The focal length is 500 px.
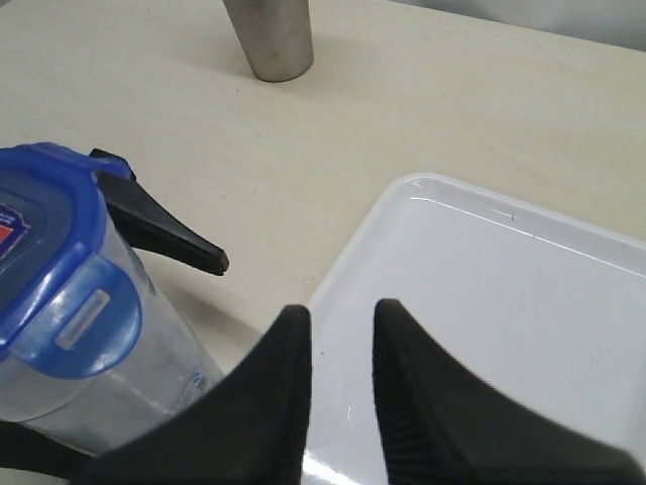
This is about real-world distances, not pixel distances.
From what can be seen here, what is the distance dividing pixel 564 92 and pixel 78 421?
16.99 inches

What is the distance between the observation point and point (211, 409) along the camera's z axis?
0.071 m

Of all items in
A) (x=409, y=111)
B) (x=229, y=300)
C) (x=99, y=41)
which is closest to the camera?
(x=229, y=300)

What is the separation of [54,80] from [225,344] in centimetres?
39.6

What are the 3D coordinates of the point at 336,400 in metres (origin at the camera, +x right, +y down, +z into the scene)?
(0.008, 0.103, 0.291)

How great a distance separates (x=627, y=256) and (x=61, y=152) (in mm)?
325

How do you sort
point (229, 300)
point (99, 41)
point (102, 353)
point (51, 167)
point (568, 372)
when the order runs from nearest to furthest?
point (102, 353)
point (51, 167)
point (568, 372)
point (229, 300)
point (99, 41)

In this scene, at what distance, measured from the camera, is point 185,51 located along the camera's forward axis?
0.552 metres

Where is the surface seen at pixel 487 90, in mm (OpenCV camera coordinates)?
(148, -119, 449)

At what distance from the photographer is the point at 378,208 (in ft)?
1.202

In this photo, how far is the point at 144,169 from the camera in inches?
17.15

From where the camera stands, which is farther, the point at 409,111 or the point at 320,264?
the point at 409,111

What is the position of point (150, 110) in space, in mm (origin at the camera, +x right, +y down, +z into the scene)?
(-168, -110, 489)

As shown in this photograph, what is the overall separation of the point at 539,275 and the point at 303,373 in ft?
0.877

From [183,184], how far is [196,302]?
119 millimetres

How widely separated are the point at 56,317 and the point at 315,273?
0.211m

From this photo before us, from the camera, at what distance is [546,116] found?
41.8 cm

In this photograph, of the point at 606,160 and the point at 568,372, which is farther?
the point at 606,160

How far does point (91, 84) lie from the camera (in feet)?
1.746

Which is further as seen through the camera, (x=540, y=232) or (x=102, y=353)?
(x=540, y=232)

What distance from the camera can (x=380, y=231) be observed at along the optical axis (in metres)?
0.360

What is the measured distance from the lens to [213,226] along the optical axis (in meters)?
0.385

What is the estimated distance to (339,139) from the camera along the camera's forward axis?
0.431 meters
